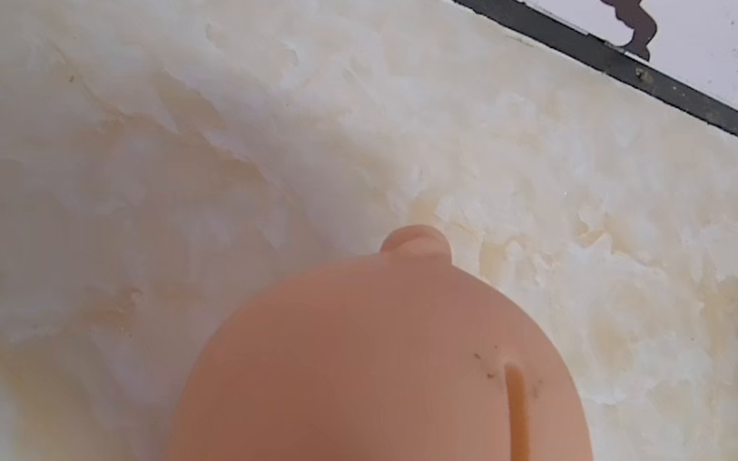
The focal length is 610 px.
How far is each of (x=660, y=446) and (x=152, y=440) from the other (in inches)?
8.97

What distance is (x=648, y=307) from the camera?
1.001ft

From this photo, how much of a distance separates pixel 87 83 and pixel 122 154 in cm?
2.4

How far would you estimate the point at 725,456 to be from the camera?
299 millimetres

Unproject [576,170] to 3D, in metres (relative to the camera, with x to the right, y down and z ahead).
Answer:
(0.101, -0.026, 0.309)

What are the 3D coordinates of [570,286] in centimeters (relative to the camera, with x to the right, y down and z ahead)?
(9.1, 2.5, 28.0)

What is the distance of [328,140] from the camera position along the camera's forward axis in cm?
23.8

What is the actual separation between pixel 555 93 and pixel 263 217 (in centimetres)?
17.9

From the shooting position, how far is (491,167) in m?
0.28

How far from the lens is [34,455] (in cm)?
15.5

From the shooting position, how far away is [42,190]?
0.18 metres

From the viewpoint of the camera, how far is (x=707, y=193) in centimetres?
36.2

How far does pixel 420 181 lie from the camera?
0.839 ft

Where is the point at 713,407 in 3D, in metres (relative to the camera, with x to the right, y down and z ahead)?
(0.173, 0.085, 0.306)

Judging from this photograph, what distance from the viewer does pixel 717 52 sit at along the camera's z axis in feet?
1.32

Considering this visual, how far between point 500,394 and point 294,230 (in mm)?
125
